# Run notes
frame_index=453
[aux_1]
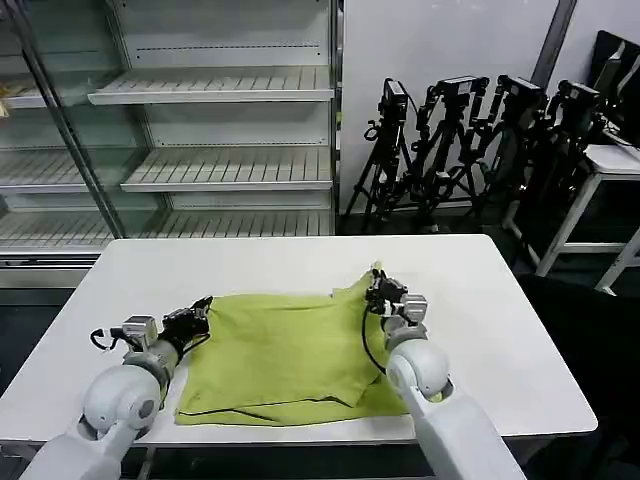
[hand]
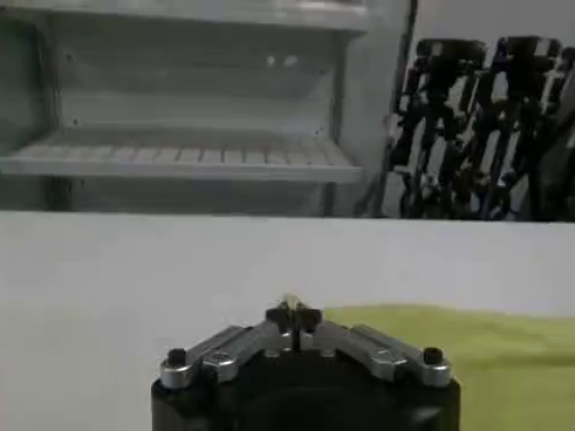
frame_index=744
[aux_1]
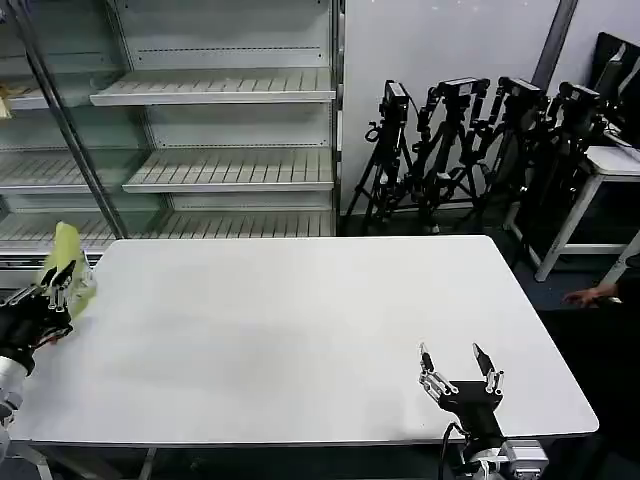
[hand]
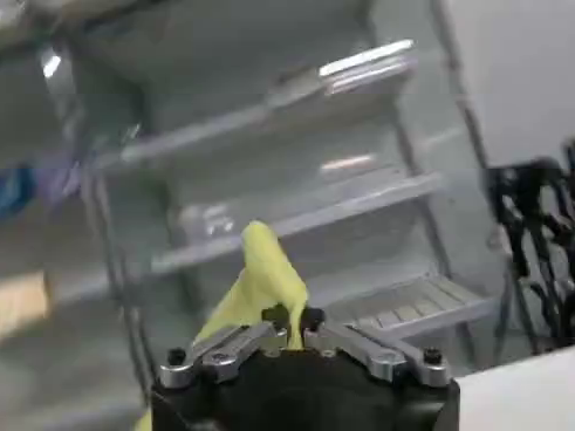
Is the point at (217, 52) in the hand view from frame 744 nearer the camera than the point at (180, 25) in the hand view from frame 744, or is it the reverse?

point at (180, 25) in the hand view from frame 744

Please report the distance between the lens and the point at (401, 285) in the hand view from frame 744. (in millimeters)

1407

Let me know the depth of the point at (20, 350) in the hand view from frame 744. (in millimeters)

1449

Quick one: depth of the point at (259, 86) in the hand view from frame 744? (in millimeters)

1521

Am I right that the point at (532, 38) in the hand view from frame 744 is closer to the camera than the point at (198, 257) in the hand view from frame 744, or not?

No.

